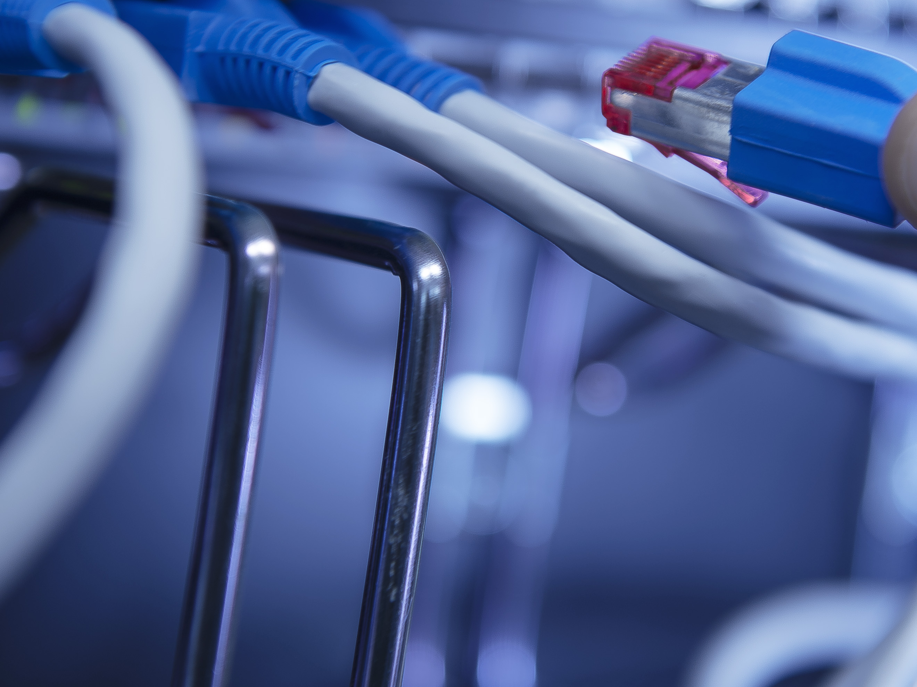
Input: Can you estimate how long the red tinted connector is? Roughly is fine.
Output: 2 cm
